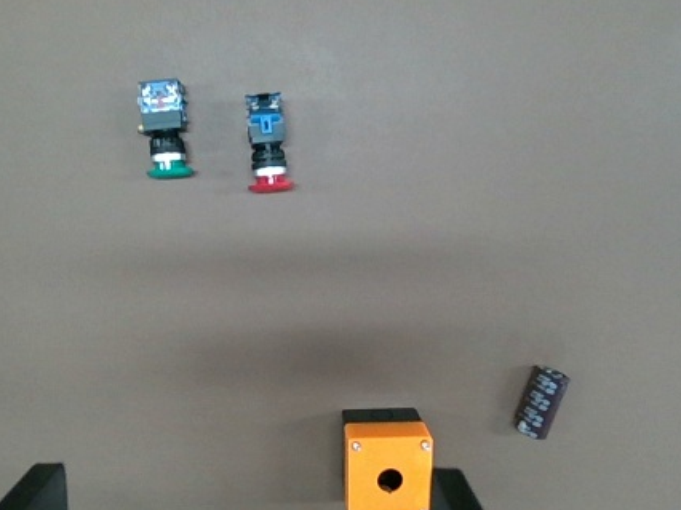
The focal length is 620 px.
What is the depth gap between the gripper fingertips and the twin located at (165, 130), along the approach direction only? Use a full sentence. Along the tool axis, the twin located at (165, 130) sits beyond the tool tip by 36.9 centimetres.
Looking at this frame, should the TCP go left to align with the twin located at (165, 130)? Yes.
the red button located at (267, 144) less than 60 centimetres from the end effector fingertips Yes.
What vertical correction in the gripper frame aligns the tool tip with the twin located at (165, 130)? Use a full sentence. For the arm to point straight at the twin located at (165, 130), its up/down shift in the end effector's frame is 12.5 centimetres up.
